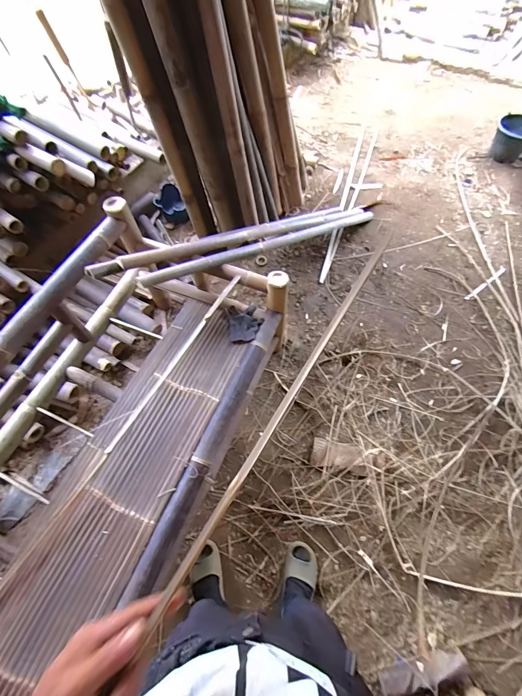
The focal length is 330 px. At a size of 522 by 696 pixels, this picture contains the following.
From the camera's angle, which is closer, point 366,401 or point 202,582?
point 202,582

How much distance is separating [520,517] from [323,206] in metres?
1.802

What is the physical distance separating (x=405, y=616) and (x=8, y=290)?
6.335 feet

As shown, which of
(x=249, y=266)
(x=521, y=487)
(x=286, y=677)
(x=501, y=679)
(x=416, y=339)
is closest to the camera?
(x=286, y=677)

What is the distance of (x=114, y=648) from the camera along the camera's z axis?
0.927 feet

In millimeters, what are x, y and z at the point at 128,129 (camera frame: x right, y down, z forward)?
(-771, -1276, 1932)

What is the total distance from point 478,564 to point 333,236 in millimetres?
1635

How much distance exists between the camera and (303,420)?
1.439 meters

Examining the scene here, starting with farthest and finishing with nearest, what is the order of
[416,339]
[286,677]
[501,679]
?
1. [416,339]
2. [501,679]
3. [286,677]

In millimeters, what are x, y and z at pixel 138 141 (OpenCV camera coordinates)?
(-710, -1195, 1917)

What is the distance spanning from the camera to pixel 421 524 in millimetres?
1230

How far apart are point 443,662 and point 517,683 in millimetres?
238

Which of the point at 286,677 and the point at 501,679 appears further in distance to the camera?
the point at 501,679

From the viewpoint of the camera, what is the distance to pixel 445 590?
1.157m

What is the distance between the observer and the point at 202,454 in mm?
1068

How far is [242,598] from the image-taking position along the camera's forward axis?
3.790ft

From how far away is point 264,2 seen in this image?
50.31 inches

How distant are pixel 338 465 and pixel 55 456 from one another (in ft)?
3.824

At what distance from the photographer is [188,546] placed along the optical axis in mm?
1204

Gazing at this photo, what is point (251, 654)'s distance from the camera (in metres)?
0.359

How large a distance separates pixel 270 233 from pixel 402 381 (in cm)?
91.2

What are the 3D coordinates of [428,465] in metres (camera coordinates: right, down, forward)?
(0.669, 0.469, 1.319)

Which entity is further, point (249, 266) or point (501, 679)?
point (249, 266)
